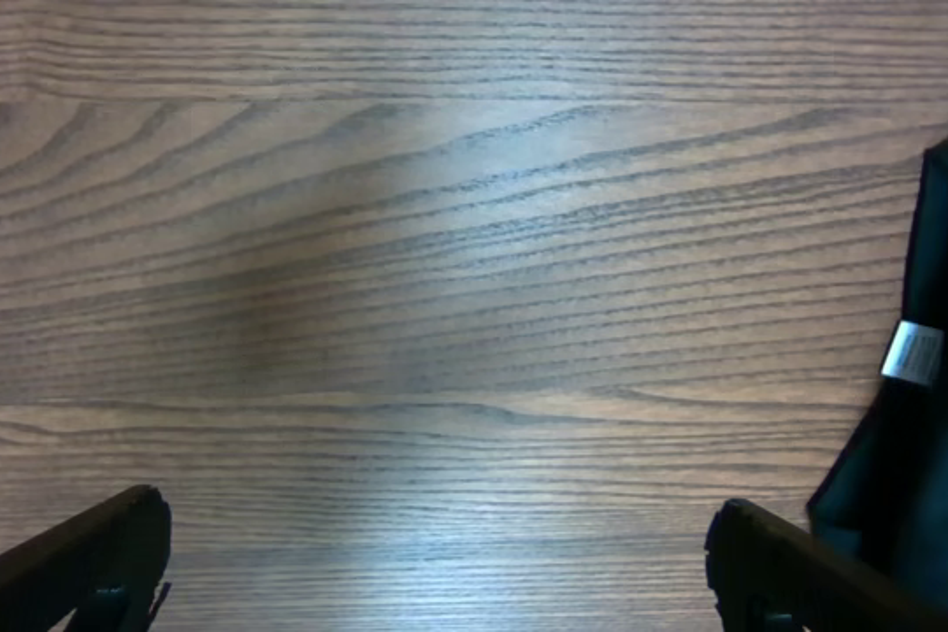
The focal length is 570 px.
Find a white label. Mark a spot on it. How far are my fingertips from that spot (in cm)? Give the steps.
Where the fingertips would meet: at (437, 519), depth ≈ 9.5 cm
White label: at (910, 366), depth ≈ 25.8 cm
Ahead = object depth − fingertip depth = 25.8 − 9.5 = 16.3 cm
Right of the fingertips ≈ 21.5 cm
Down from the fingertips ≈ -1.2 cm
Distance = √(ahead² + right² + down²) = √(16.3² + 21.5² + (-1.2)²) = 27.0 cm
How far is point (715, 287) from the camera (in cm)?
24.8
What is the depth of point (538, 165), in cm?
23.3
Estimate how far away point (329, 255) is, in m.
0.235
